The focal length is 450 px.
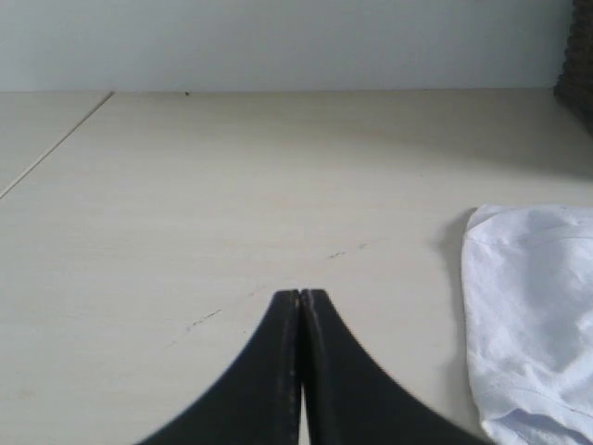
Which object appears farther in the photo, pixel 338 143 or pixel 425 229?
pixel 338 143

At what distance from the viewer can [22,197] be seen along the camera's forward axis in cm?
47.2

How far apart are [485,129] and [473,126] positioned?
0.015 meters

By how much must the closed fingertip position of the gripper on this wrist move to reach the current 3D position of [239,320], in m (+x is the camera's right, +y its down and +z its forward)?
(-0.041, 0.053, 0.209)

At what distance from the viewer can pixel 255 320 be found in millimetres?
328

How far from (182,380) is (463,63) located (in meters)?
0.542

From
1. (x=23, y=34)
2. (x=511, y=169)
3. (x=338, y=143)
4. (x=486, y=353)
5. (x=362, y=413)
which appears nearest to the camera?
(x=362, y=413)

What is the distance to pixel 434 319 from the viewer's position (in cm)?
32.1

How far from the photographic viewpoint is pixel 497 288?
342mm

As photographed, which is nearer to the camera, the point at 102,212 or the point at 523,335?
the point at 523,335

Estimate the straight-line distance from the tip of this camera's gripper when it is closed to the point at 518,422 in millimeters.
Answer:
209

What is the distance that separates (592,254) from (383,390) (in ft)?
1.214

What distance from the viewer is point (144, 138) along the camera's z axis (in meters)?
0.567

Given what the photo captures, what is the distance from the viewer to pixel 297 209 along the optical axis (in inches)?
17.14

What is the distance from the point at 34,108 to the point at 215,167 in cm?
33.5

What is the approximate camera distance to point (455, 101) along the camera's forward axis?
2.012 ft

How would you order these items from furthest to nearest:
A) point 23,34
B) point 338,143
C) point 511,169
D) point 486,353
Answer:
point 23,34, point 338,143, point 511,169, point 486,353

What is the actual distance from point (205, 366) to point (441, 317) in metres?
0.165

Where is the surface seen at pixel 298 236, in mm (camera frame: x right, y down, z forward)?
(4, 31, 401)

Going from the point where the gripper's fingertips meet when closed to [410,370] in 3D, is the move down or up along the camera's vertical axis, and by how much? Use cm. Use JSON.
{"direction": "down", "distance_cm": 7.5}

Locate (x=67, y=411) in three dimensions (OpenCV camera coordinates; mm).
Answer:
(-138, 127, 279)

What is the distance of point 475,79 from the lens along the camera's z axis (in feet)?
2.093

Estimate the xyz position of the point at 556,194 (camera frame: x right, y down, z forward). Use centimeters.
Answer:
(24.7, -0.7, 43.5)

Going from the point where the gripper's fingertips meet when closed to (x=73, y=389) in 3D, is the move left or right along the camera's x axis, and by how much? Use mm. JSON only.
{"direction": "left", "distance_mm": 141}

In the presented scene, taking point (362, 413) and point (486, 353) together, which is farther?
point (486, 353)

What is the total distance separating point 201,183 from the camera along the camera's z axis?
18.86 inches

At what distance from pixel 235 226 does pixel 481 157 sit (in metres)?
0.277
